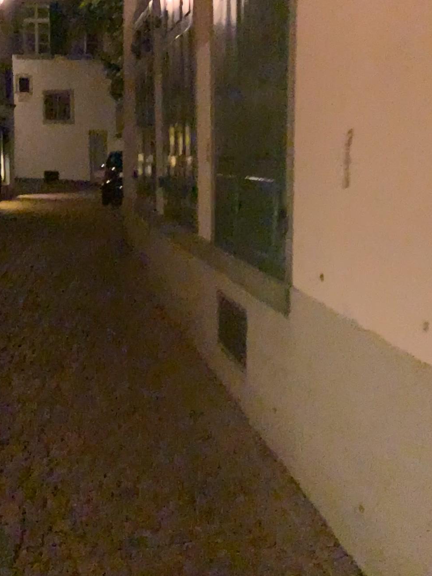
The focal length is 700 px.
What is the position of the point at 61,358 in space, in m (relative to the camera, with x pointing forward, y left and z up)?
(4.74, 1.03, -0.47)

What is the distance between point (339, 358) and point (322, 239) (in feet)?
1.60

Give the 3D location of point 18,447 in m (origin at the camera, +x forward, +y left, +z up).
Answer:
(3.59, 0.99, -0.80)

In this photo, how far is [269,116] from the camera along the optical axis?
11.4 feet

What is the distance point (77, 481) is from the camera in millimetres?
3250

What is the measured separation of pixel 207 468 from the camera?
335cm

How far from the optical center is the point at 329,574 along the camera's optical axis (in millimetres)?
2562

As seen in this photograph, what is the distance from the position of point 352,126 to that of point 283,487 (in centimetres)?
161

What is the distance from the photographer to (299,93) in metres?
3.04

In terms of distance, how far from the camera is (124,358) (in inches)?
186

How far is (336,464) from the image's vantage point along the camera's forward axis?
2.84 meters

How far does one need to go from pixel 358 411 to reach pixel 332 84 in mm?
1223

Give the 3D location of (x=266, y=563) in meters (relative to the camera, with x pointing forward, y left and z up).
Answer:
(2.63, -0.18, -0.99)

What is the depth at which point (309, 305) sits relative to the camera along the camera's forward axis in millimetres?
3048

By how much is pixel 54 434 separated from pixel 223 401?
98cm

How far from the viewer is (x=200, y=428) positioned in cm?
378
